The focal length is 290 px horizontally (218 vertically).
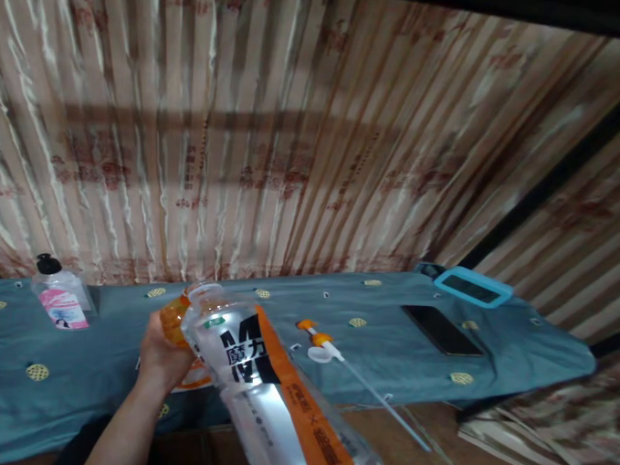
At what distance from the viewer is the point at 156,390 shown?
0.246 meters

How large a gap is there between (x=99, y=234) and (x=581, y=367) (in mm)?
1267

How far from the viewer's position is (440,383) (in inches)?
22.80

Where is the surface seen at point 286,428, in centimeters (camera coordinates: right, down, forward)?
(-1.4, 17.0, 17.7)

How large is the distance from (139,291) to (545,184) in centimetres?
94.9

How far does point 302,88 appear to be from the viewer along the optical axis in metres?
0.873

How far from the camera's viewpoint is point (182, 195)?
0.891 m

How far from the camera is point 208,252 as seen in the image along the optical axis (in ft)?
3.279

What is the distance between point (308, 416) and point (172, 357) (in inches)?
6.90

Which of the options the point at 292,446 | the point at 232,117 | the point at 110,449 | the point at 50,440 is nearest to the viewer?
the point at 292,446

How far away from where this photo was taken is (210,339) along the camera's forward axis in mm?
220

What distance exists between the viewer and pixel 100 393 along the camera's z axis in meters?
0.324

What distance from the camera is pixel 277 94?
0.863 meters

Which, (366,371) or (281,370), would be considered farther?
(366,371)

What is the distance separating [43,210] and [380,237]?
4.296 feet

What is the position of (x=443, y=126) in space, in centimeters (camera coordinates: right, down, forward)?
(39.5, -44.9, 123.9)

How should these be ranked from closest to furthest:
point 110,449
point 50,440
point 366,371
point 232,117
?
1. point 110,449
2. point 50,440
3. point 366,371
4. point 232,117

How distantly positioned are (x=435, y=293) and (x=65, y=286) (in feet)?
2.818

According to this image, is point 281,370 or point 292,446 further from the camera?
point 281,370

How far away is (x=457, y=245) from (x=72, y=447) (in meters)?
1.399

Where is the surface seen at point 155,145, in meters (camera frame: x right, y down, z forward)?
(-0.447, -0.343, 0.804)

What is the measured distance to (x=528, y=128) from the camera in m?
1.253

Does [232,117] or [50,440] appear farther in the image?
[232,117]
